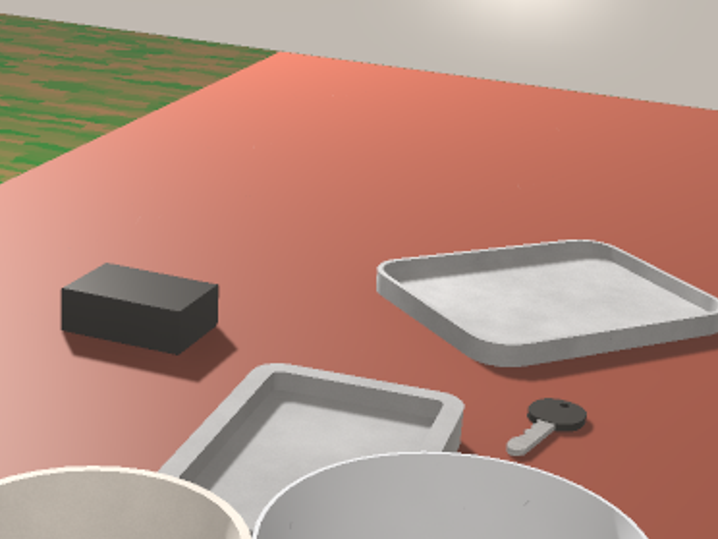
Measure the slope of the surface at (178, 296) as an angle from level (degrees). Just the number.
1
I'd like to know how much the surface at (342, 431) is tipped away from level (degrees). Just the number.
0
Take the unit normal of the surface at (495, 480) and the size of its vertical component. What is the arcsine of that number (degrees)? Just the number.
9
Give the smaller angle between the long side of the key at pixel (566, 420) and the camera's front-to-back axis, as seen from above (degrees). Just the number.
31
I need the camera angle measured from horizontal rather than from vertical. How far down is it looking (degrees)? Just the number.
20
